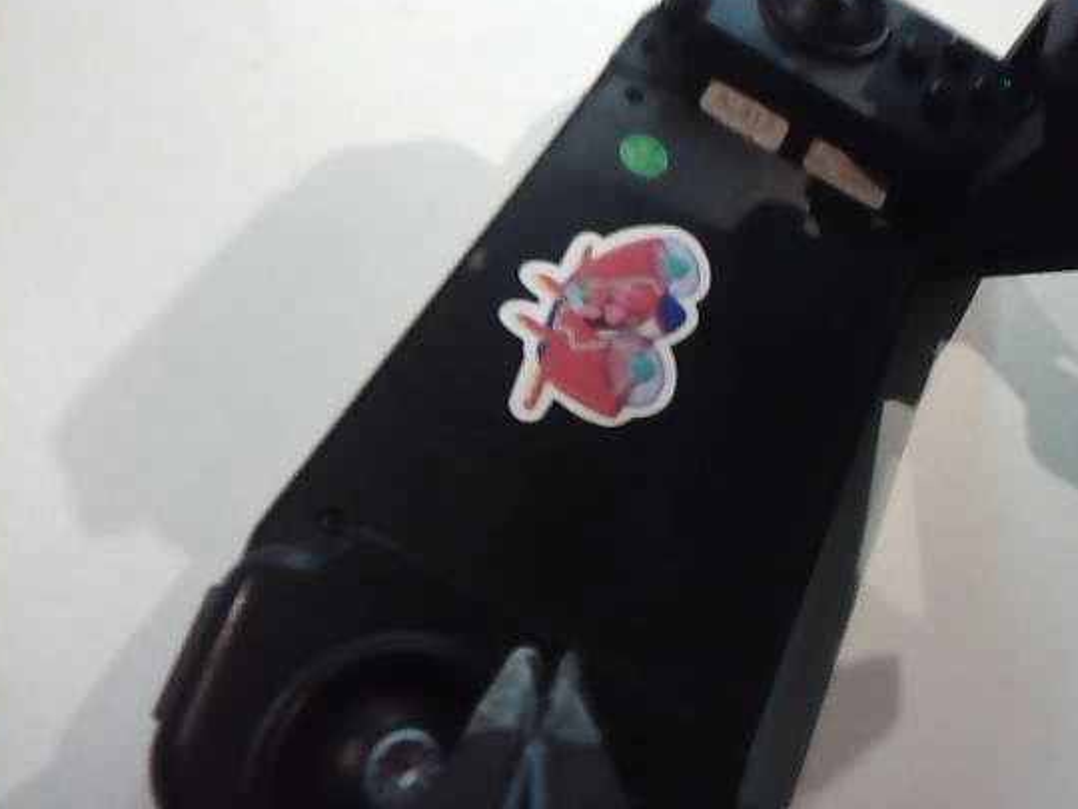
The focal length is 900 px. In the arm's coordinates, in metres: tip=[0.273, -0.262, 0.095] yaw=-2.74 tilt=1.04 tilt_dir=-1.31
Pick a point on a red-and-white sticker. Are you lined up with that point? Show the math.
Red-and-white sticker: at (605, 322)
Where the gripper would land, going straight down: (477, 753)
Gap right in the image ≈ 0.012 m
Gap up in the image ≈ 0.068 m
Image right, in the arm's axes = (cos(yaw), sin(yaw)) = (cos(-2.74), sin(-2.74)) = (-0.920, -0.391)
Image up, in the arm's axes = (-sin(yaw), cos(yaw)) = (0.391, -0.920)
Move = gap right × image right + gap up × image up = 0.012 × (-0.920, -0.391) + 0.068 × (0.391, -0.920) = (0.016, -0.067) m
Goal = tip + move = (0.273, -0.262) + (0.016, -0.067) = (0.289, -0.329) m
Length of the move = √(0.016² + (-0.067)²) = 0.069 m
Lined up (within 0.02 m)? 0.069 ≥ 0.02, so no
